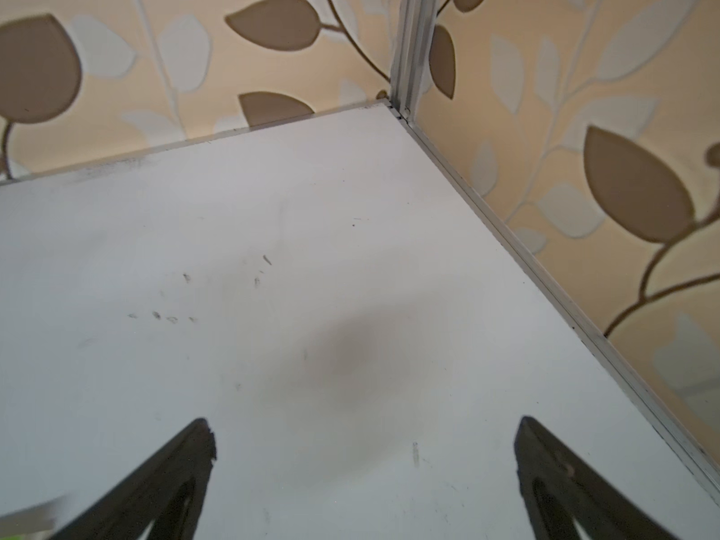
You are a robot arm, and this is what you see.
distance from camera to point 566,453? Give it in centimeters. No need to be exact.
8 centimeters
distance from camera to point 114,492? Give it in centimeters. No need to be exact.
7 centimeters
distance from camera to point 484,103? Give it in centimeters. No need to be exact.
38 centimeters
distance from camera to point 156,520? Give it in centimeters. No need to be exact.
7 centimeters
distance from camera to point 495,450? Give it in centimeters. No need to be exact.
22 centimeters
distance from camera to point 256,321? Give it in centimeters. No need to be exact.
26 centimeters
